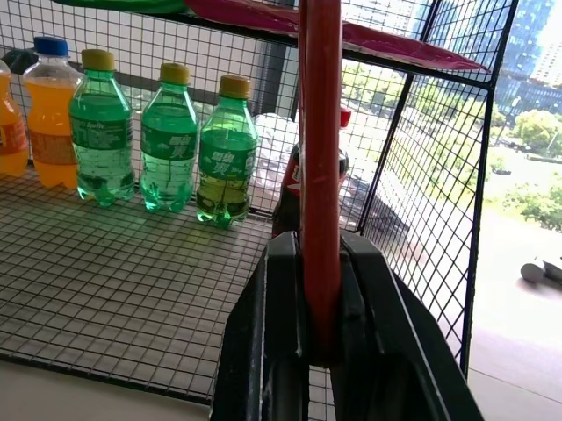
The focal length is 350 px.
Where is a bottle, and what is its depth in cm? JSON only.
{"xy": [169, 144], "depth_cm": 34.6}
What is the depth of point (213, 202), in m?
0.364
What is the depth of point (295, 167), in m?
0.343
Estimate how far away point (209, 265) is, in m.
0.322
